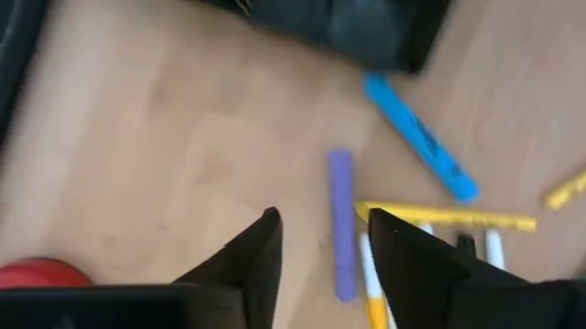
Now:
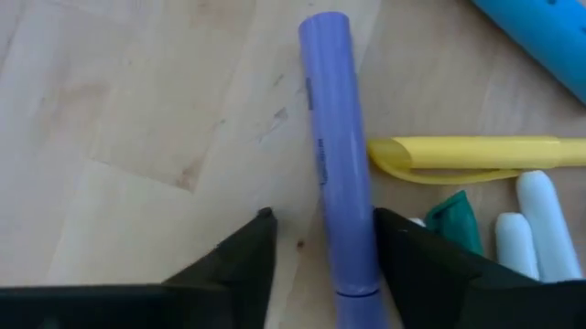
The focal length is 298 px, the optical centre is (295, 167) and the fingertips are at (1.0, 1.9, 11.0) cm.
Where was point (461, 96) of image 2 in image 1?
[399, 184]
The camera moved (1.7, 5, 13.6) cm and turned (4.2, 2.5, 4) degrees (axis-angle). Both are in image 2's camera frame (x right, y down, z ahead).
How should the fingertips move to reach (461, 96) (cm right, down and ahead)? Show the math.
Match in image 1: (399, 184)
Lens distortion: small
Without the rotation = (399, 184) rotated by (-4.2, -2.5, -4) degrees = (387, 199)
Shift in y = 199 − 96 = 103 px
Pixels from centre = 199 − 167 = 32 px
Depth = (focal length × move down − pixels from centre × move ahead) ÷ shift = (298 × 5 − 32 × 13.6) ÷ 103 = (1490 − 435.2) ÷ 103 = 1054.8 ÷ 103 = 10.2 cm
Right of the camera = (x − centre x) × depth ÷ focal length = (461 − 295) × 10.2 ÷ 298 = 5.7 cm
Down from the camera = (y − centre y) × depth ÷ focal length = (96 − 167) × 10.2 ÷ 298 = -2.4 cm
From the fingertips = (right, down, depth) − fingertips = (5.7, -2.4, 10.2) − (1.0, 1.9, 11.0) = (4.7, -4.3, -0.8) cm
Between the fingers? no
